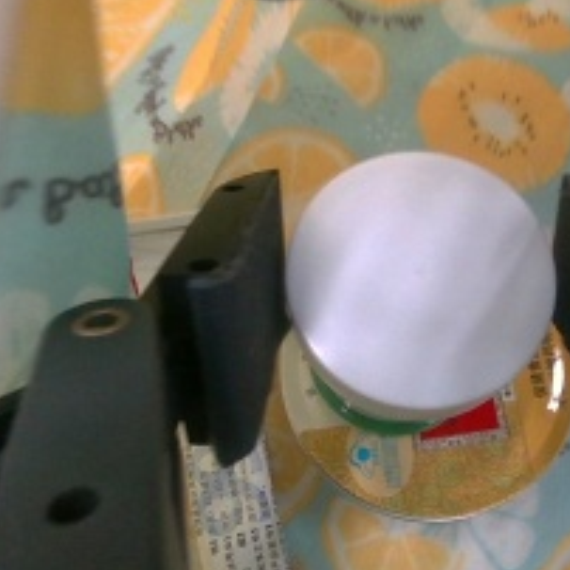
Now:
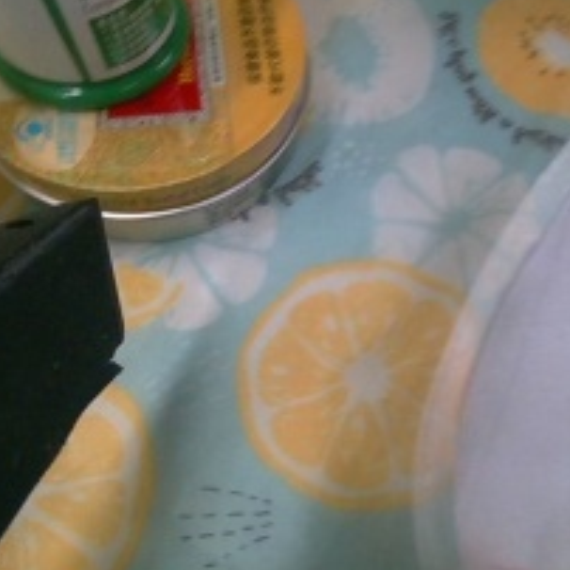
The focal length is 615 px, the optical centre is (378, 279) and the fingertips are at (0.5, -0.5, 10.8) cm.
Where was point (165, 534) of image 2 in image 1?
out of view
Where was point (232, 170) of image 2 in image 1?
[526, 480]
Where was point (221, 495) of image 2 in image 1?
out of view
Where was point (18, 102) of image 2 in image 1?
[346, 428]
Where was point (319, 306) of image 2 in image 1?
out of view
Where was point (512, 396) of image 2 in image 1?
out of view
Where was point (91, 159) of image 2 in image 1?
[414, 483]
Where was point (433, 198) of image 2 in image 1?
out of view
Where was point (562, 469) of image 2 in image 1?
out of view
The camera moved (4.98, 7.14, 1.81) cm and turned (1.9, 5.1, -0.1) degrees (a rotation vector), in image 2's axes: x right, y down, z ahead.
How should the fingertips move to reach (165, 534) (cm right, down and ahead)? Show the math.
Match in image 1: out of view, so can't triangulate
Depth ≈ 11.3 cm
Right of the camera = (x - centre x) × depth / focal length = (165 - 378) × 11.3 / 615 = -3.9 cm
Down from the camera = (y - centre y) × depth / focal length = (534 - 279) × 11.3 / 615 = 4.7 cm
From the fingertips = (right, down, depth) - fingertips = (-3.9, 4.7, 11.3) - (0.5, -0.5, 10.8) = (-4.4, 5.2, 0.5) cm
Between the fingers? no
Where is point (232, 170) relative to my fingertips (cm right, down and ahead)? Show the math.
Match in image 1: (526, 480)
Lens distortion: small
With the camera's turn undone = (526, 480) rotated by (-1.9, -5.1, 0.1) degrees = (470, 499)
Shift in y = 499 - 170 = 329 px
Pixels from centre = 499 - 279 = 220 px
Depth = (focal length × move down - pixels from centre × move ahead) / shift = (615 × 7.14 - 220 × 1.81) / 329 = (4391.1 - 398.2) / 329 = 3992.9 / 329 = 12.1 cm
Right of the camera = (x - centre x) × depth / focal length = (232 - 378) × 12.1 / 615 = -2.9 cm
Down from the camera = (y - centre y) × depth / focal length = (170 - 279) × 12.1 / 615 = -2.1 cm
From the fingertips = (right, down, depth) - fingertips = (-2.9, -2.1, 12.1) - (0.5, -0.5, 10.8) = (-3.4, -1.6, 1.3) cm
Between the fingers? no
